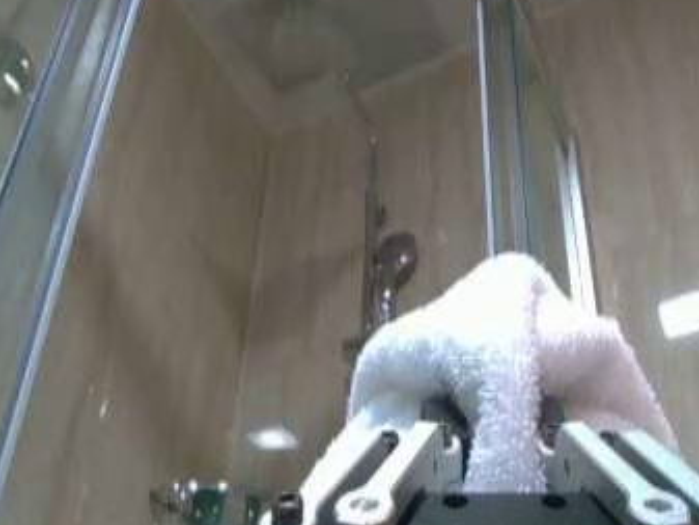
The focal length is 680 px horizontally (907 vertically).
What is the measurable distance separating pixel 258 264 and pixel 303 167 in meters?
0.24

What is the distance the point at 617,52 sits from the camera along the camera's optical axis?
59.29 inches

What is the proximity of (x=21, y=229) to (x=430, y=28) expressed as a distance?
1184mm

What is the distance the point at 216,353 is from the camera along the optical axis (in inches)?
64.68

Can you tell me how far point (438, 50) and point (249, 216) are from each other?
0.60m

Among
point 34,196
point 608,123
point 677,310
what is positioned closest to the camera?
point 34,196

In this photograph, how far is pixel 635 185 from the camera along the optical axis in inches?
53.28

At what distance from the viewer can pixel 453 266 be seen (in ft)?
4.92

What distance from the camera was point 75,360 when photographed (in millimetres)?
1322

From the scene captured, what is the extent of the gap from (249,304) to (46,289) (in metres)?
1.07

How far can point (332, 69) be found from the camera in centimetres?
151.5

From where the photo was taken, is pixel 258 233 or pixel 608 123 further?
pixel 258 233

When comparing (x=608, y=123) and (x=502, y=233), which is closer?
(x=502, y=233)

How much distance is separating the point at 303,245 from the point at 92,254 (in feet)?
1.76

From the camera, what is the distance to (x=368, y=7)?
168.1 cm

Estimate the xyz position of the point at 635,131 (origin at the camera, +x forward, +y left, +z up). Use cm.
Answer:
(139.9, -62.9, 21.6)

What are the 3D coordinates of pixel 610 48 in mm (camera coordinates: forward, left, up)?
(1517, -623, 384)

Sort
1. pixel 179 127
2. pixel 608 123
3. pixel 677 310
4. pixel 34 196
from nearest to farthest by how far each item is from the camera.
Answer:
pixel 34 196 < pixel 677 310 < pixel 608 123 < pixel 179 127

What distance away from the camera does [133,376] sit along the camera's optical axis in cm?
142.9

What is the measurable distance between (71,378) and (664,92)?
1269 millimetres

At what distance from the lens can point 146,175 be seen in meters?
1.55

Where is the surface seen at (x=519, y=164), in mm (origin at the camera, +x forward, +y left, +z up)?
(1038, -270, 117)

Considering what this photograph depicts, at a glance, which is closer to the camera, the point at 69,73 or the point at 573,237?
the point at 69,73
